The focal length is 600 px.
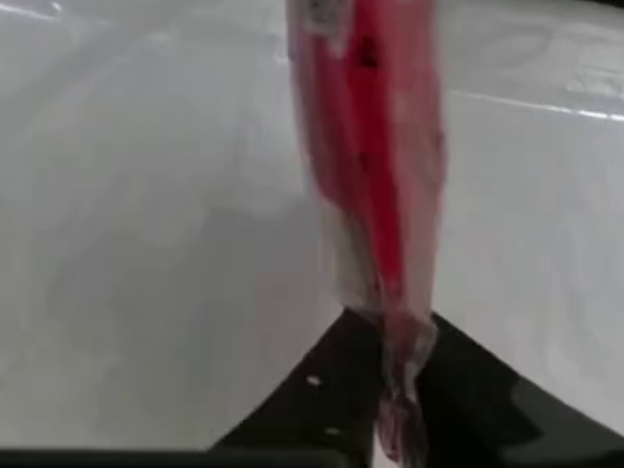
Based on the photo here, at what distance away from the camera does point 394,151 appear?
0.330ft

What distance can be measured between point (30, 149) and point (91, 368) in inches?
3.60

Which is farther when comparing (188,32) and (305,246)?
(188,32)

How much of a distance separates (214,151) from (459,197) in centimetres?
9.5

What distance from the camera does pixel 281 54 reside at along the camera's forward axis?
0.286 m

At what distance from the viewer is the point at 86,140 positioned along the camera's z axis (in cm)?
21.5

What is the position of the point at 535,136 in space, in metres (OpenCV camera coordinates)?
(0.104, -0.045, 0.276)

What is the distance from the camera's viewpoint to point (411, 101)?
10.2 cm

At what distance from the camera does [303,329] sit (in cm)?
17.4

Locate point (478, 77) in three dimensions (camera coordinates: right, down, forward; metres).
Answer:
(0.086, -0.081, 0.308)

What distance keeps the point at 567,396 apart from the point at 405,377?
107mm

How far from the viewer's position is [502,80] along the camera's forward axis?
30.9 centimetres

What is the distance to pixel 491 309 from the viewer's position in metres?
0.194

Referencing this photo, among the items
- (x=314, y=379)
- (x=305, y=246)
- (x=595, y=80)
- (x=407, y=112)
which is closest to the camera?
(x=314, y=379)

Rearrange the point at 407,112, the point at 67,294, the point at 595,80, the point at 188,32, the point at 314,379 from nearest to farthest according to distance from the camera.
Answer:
the point at 314,379, the point at 407,112, the point at 67,294, the point at 188,32, the point at 595,80

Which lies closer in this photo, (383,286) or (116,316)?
(383,286)

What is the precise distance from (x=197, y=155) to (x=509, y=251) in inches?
4.66

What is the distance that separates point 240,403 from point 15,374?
5.6 cm

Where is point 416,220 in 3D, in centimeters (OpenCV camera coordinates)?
(1.8, -0.2, 10.2)

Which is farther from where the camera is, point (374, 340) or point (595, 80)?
point (595, 80)

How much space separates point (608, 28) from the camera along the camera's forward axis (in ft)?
1.281

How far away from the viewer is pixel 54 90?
233 millimetres

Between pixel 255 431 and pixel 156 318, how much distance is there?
0.113 meters
